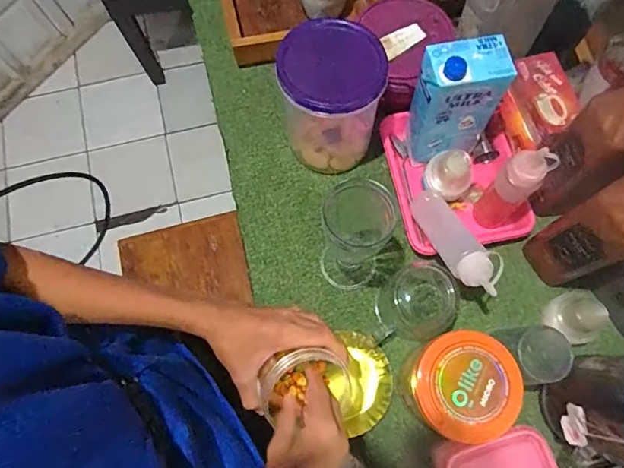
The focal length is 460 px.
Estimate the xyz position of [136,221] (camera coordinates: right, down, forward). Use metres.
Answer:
(-0.652, -0.047, 1.771)

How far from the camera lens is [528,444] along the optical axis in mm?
446

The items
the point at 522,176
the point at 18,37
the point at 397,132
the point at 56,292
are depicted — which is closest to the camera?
the point at 56,292

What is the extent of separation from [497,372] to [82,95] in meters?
2.03

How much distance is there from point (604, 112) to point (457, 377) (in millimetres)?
327

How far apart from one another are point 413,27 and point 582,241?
37.0cm

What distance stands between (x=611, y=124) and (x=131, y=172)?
6.088ft

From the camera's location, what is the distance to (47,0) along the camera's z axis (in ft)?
5.86

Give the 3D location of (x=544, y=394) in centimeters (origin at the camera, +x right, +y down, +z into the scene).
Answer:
(30.4, 21.0, 57.3)

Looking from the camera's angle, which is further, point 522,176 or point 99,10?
point 99,10

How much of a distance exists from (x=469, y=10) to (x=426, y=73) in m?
0.18

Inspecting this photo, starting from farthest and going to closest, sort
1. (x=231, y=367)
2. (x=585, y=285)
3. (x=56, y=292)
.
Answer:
1. (x=585, y=285)
2. (x=231, y=367)
3. (x=56, y=292)

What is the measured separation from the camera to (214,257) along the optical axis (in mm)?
1479

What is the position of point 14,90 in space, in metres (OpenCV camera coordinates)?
(-1.152, -0.562, 1.886)

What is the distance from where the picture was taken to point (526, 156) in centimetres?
50.6

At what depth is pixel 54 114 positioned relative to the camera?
1.96m

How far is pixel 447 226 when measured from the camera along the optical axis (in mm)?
572

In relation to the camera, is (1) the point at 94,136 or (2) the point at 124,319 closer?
(2) the point at 124,319

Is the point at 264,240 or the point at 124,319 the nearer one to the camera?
the point at 124,319

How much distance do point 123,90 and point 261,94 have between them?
4.929 feet

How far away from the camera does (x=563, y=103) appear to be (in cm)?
59.3

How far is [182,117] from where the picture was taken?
193.7 cm

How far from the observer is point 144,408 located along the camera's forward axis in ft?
1.30
